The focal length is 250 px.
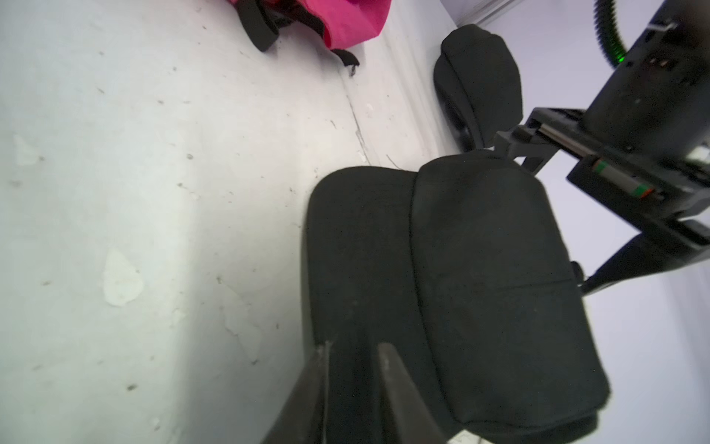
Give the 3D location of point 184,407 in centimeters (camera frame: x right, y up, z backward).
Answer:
(-6.3, -6.7, -9.4)

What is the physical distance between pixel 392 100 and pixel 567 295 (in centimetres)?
21.7

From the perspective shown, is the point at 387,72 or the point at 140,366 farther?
the point at 387,72

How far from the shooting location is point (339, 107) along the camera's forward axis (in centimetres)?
19.9

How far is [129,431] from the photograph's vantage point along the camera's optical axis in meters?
0.083

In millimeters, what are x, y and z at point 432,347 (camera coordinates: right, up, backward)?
(52, -77, -158)

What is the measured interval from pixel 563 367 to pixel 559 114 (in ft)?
0.545

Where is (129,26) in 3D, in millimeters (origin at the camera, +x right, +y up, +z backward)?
(-94, 76, -106)

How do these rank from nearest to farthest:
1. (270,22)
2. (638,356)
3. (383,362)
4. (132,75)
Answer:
1. (383,362)
2. (132,75)
3. (270,22)
4. (638,356)

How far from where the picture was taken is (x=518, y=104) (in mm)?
437

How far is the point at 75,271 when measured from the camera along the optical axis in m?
0.081

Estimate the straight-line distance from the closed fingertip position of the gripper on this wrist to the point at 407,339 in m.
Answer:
0.069

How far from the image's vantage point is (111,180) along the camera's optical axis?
0.302ft

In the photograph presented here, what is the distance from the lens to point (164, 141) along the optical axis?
4.19 inches

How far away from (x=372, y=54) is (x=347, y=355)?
0.846ft

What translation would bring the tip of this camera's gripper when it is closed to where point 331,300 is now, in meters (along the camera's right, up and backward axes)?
(-0.011, 0.008, -0.040)

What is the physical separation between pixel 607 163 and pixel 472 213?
8.2 cm

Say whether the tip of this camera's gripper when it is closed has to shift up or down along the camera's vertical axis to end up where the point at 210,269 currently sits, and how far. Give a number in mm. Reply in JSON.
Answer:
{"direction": "up", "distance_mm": 29}

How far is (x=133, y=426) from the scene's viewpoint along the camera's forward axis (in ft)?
0.274

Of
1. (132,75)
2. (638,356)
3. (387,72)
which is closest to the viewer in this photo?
(132,75)

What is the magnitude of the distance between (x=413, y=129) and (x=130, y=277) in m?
0.280

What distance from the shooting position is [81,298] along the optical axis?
3.19 inches

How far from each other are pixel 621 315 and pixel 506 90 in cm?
39.9

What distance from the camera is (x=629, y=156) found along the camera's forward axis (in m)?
0.150

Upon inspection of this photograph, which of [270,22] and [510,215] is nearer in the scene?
[270,22]

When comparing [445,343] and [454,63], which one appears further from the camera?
[454,63]

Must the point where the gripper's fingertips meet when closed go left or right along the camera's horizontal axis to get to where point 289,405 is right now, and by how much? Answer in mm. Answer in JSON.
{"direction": "left", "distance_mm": 17}
